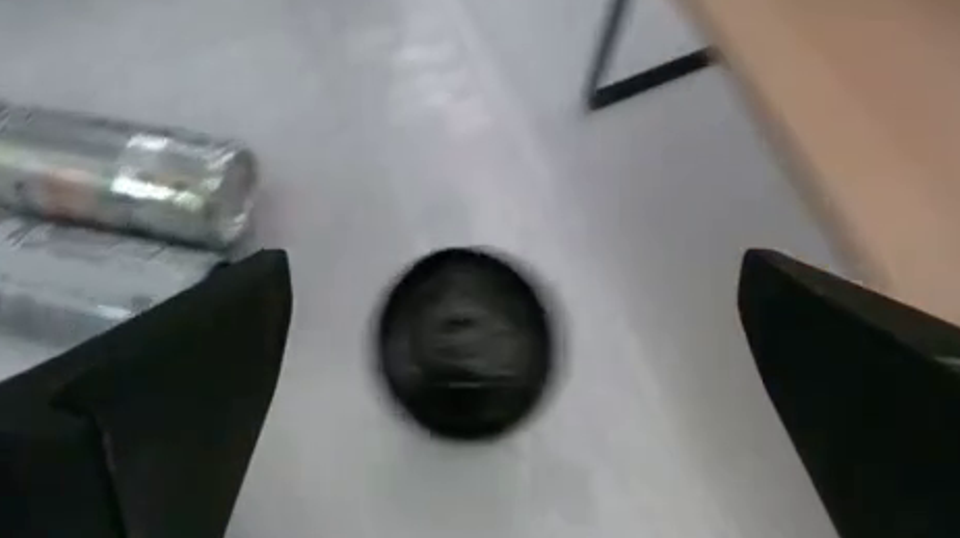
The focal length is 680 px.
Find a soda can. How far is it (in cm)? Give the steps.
Location: (77, 169)
Opposite edges: (76, 221), (95, 117)
Size in pixels = sqrt((95 - 76)**2 + (221 - 117)**2) = 106 px
True size ~ 5.3 cm
Depth = focal length * true size / size in pixels = 680 * 5.3 / 106 = 34.0 cm
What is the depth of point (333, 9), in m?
0.429
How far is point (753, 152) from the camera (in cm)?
38.2
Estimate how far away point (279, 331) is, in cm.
9.8
